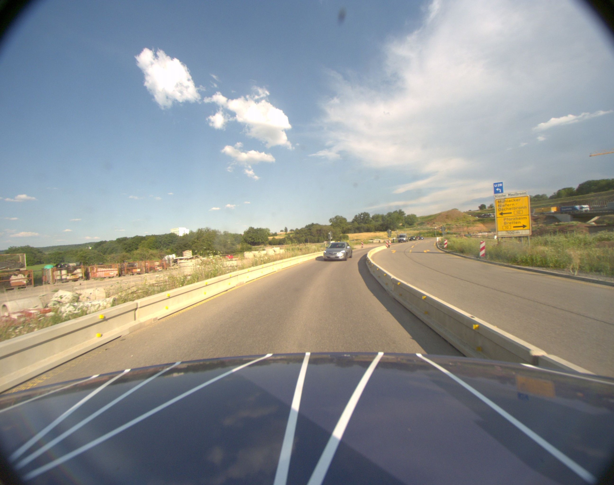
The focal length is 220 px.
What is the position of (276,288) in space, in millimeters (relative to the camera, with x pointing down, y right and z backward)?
(1574, -1158, -7867)

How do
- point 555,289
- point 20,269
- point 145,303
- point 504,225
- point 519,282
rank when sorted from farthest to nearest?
point 504,225 > point 20,269 > point 519,282 > point 555,289 > point 145,303

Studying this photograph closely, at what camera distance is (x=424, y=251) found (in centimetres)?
2532

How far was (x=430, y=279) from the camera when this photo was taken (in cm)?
895

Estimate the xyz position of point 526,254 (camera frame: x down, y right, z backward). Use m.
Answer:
(0.53, 12.19, -12.04)

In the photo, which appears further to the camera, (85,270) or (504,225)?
(504,225)

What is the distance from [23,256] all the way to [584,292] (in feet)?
83.3

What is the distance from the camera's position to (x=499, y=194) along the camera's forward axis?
665 inches

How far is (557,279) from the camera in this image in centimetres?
837

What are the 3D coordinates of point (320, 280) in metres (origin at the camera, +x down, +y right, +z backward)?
(1.50, 0.50, -9.21)

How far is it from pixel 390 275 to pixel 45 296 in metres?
15.8

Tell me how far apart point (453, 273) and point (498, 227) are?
1065cm

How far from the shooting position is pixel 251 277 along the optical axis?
8946 mm

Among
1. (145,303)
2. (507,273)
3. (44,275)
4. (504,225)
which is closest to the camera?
(145,303)

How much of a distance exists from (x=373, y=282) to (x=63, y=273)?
18.1 m

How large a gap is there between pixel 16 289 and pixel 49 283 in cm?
196

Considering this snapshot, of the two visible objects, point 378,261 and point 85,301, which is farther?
point 378,261

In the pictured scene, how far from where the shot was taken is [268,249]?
32.9m

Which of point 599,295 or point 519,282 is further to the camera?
point 519,282

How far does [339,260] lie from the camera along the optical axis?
1729 cm

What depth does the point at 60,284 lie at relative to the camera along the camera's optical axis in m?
12.8

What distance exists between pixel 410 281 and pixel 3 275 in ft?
73.1

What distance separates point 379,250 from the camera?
27352 mm
